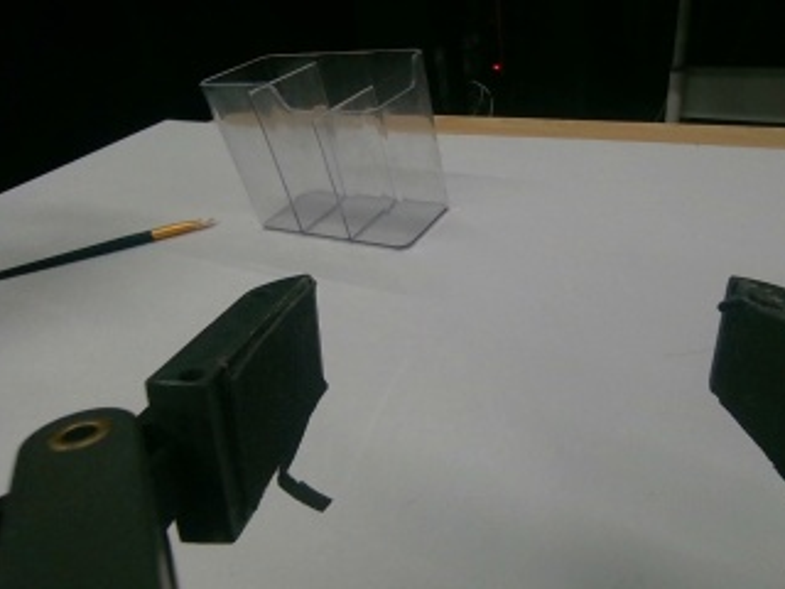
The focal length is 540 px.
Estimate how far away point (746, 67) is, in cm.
148.6
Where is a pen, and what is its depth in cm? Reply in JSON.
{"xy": [182, 227], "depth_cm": 38.3}
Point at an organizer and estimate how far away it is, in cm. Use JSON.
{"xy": [322, 116], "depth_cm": 28.4}
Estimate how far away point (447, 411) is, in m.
0.218
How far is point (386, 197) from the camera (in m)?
0.313
